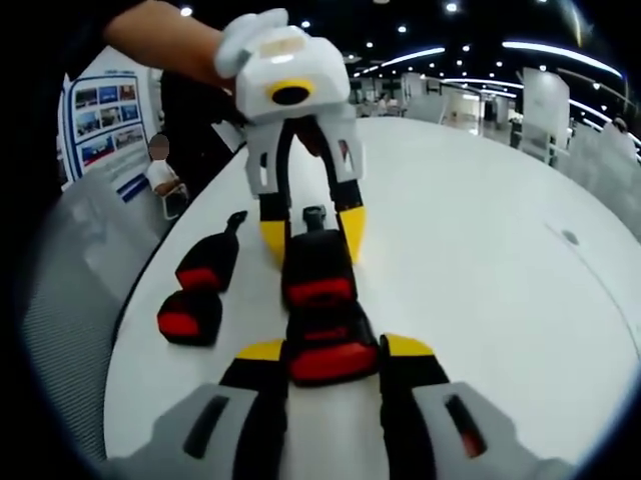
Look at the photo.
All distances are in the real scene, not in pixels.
how far the point at column 231, row 201 from the point at column 371, row 91
=> About 245.1 inches.
What's the camera's distance to the point at column 374, row 110?
=> About 169.4 inches.
How far into the scene is the point at column 457, row 172, counting from the camera?
=> About 13.6 inches.
Say whether the point at column 231, row 201 is located less than 8 inches from the camera that shot this.
=> No.
Is it the point at column 235, row 187 or the point at column 371, row 91 that's closer to the camera?
=> The point at column 235, row 187.
How far does the point at column 392, row 239 lie from the point of view of this shot?
=> About 8.2 inches.
What's the distance between the point at column 374, row 110 and the point at column 181, row 244?
=> About 211.8 inches.
